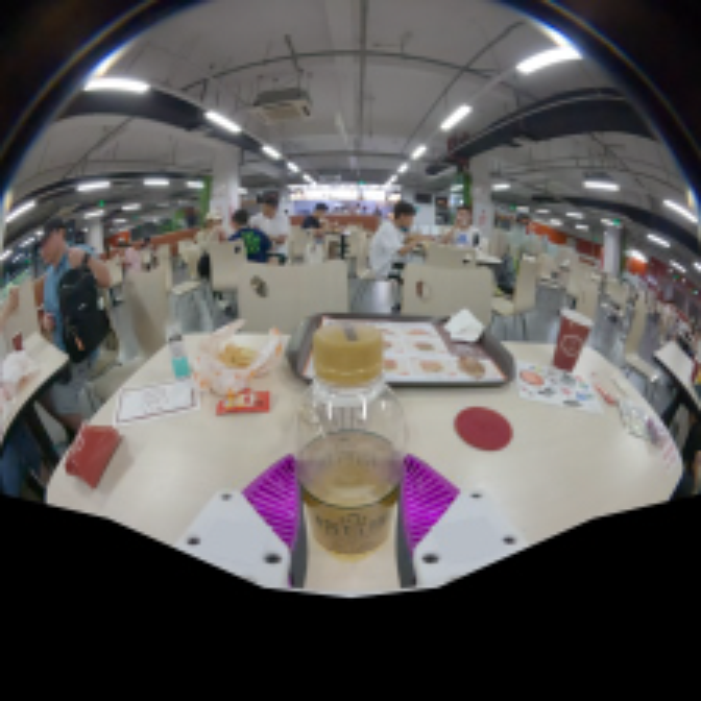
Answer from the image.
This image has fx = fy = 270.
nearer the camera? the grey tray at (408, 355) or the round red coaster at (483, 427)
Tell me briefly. The round red coaster, I think.
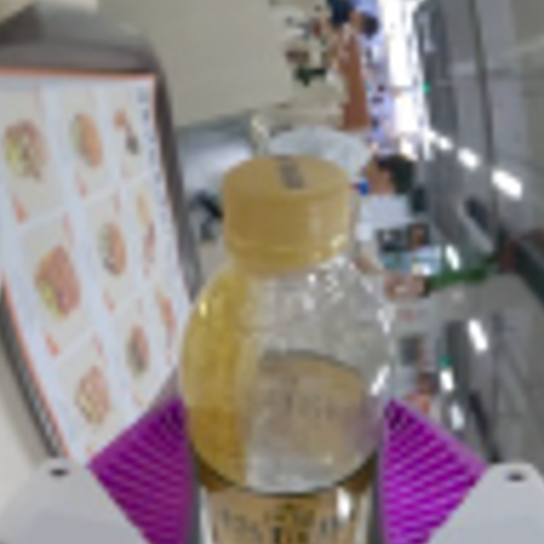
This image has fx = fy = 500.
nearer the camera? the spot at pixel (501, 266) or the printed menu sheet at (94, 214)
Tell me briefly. The printed menu sheet at (94, 214), I think.
